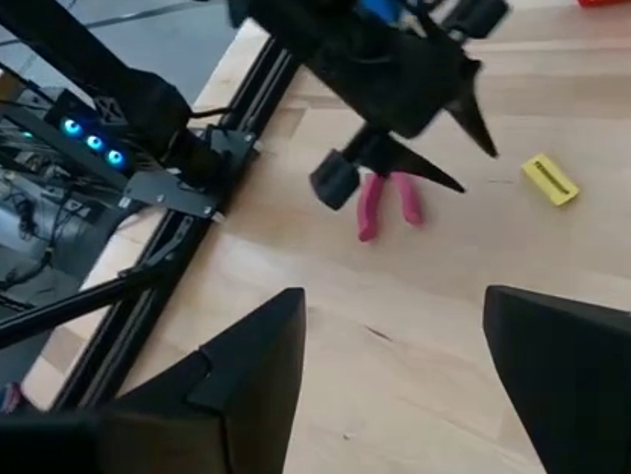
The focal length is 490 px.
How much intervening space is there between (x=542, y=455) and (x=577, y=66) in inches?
18.11

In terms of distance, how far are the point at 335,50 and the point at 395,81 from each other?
0.045 metres

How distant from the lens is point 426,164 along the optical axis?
36.4cm

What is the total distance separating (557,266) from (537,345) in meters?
0.327

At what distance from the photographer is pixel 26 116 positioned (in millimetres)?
1674

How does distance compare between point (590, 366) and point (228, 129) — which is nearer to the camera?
point (590, 366)

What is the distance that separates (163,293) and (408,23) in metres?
0.435

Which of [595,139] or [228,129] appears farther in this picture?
[228,129]

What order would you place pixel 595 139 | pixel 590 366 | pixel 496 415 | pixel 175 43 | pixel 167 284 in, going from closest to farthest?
pixel 590 366
pixel 496 415
pixel 595 139
pixel 167 284
pixel 175 43

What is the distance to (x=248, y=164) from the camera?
647 millimetres

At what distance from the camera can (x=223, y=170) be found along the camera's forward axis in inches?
24.74

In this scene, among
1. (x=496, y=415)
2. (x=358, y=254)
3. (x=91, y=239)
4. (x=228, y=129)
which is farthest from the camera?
(x=91, y=239)

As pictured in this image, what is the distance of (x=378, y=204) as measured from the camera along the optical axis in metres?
0.497

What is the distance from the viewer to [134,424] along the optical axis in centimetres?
4.4

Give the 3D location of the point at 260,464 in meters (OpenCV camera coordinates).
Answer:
(-0.008, 0.034, 0.076)

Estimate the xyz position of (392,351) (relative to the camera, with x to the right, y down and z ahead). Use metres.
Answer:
(0.066, 0.097, 0.415)

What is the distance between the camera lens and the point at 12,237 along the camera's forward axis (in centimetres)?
251.3

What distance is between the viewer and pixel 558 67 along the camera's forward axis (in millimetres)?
452

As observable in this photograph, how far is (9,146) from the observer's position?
2678 millimetres

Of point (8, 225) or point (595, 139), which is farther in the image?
point (8, 225)

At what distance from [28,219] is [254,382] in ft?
9.215

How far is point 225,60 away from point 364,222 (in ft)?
1.554

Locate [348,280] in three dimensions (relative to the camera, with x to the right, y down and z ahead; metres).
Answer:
(0.032, 0.041, 0.475)
